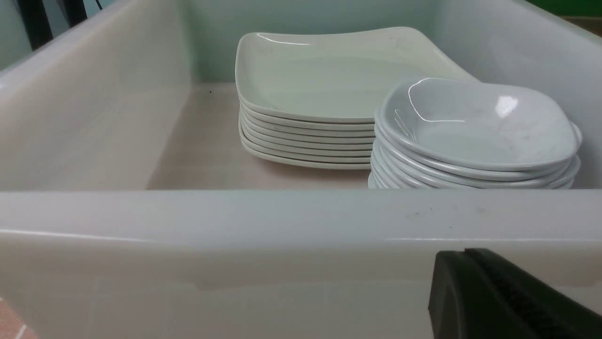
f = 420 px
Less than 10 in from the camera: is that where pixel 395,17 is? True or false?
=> False
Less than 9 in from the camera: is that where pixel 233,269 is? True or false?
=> True
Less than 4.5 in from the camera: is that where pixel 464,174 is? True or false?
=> False
